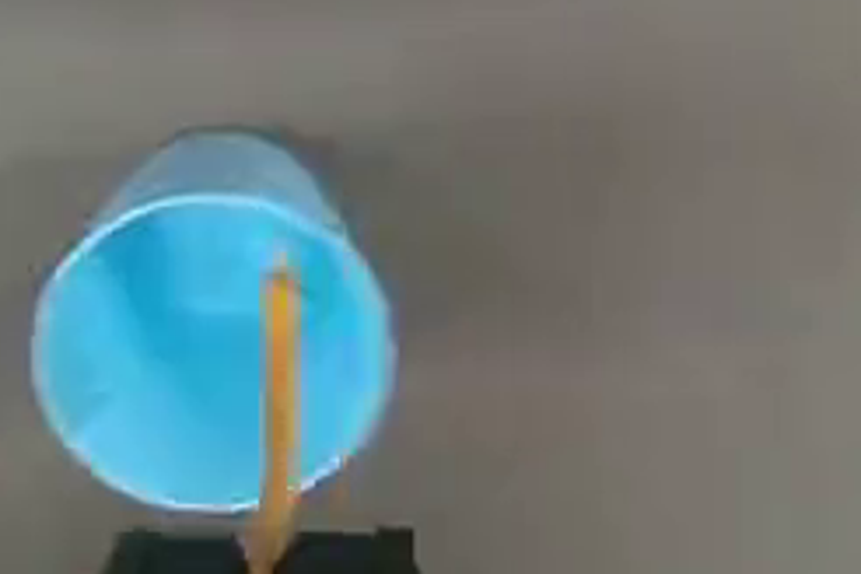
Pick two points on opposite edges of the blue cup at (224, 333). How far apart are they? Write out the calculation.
Physical size ≈ 7.9 cm
Edge pixels: (90, 468), (337, 220)
Size in the image = √((337 − 90)² + (468 − 220)²) = 350 px
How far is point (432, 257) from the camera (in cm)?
38.0
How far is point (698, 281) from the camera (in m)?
0.389
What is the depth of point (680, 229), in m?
0.383
